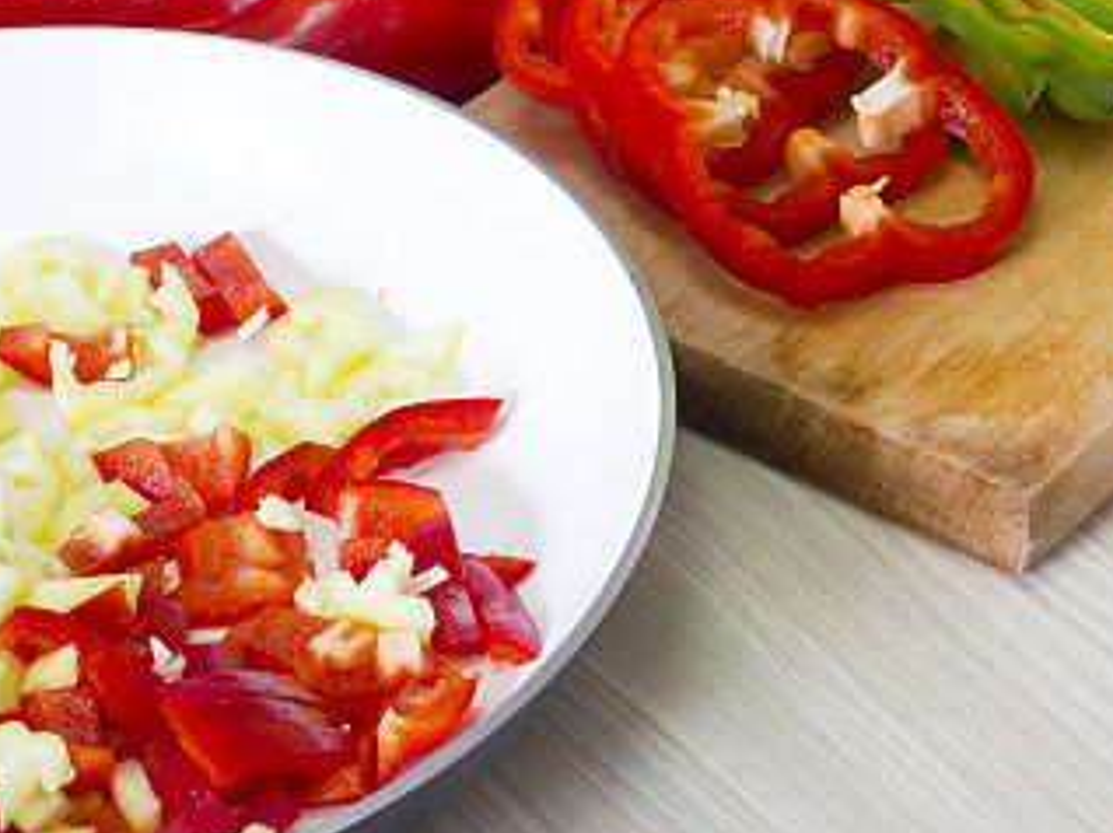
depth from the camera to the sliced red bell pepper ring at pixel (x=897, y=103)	793 mm.
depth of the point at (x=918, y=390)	750 mm.
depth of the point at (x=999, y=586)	735 mm.
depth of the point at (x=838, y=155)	788 mm.
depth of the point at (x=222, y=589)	702 mm.
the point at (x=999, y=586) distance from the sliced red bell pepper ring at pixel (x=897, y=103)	110 mm.
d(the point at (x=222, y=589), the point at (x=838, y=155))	164 mm.
